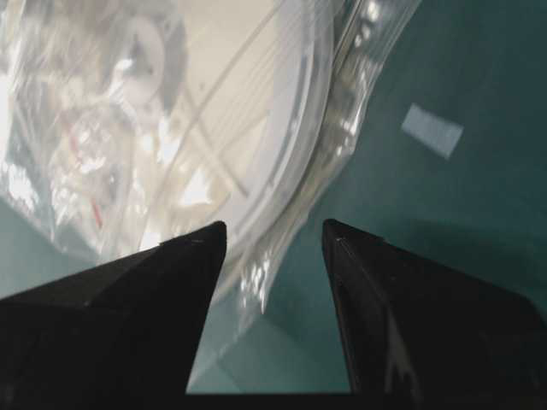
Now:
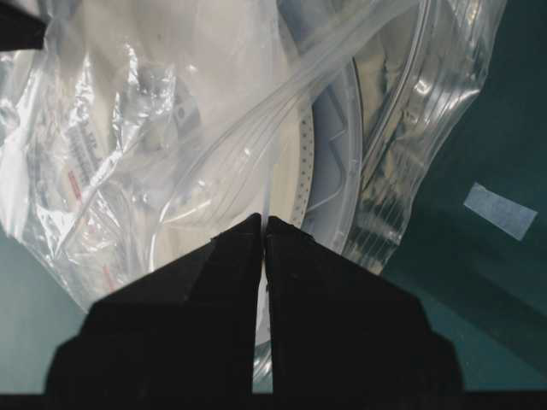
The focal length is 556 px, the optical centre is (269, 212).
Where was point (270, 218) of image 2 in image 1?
moved
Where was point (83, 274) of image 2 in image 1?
[63, 215]
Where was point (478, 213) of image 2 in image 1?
[414, 133]
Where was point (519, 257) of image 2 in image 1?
[447, 170]
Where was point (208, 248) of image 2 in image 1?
on the gripper
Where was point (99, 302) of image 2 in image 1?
on the gripper
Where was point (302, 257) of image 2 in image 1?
on the gripper
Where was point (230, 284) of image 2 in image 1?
on the gripper
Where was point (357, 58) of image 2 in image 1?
out of view
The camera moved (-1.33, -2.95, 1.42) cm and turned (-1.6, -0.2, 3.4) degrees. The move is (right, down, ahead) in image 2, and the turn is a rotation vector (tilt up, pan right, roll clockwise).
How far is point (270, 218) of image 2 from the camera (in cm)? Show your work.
Same point in image 1: it moved, so can't triangulate
Depth by eye ~ 15.6 cm
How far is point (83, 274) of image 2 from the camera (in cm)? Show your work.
Same point in image 1: (63, 215)
Lens distortion: small
Corrected for the turn = (63, 215) rotated by (1.6, 0.2, -3.4) degrees = (65, 212)
Parallax in y = 212 - 274 = -62 px
Pixels from centre = 212 - 212 = 0 px
Depth = (focal length * move down - pixels from centre * move ahead) / parallax = (556 * (-2.95) - 0 * 1.42) / (-62) = (-1640.2 - 0) / (-62) = -1640.2 / (-62) = 26.5 cm
